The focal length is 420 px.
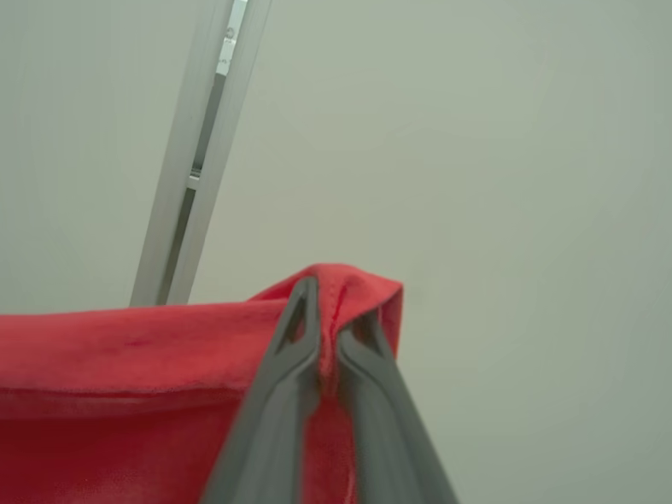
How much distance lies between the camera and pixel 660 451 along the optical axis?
66.7 cm

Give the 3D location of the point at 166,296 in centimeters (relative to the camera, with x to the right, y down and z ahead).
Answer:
(-25.9, 6.9, 63.3)

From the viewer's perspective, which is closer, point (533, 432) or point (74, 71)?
point (74, 71)

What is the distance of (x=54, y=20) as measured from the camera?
0.565 metres

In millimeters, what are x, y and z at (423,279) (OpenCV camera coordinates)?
(129, 41, 628)

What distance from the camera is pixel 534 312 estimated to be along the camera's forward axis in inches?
25.07

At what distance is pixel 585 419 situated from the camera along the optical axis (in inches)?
25.94

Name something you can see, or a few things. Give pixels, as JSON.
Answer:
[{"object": "garment", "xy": [25, 412]}]

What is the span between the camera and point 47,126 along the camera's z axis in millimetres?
585

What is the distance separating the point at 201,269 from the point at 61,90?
1.071 ft

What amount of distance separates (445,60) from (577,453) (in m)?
0.626

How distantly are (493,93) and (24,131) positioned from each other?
0.675m

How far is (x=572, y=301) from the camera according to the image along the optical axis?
635mm

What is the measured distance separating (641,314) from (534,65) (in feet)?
1.305

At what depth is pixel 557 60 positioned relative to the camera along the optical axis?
1.931ft

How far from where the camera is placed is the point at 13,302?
0.619 metres

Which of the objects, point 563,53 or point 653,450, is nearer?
point 563,53
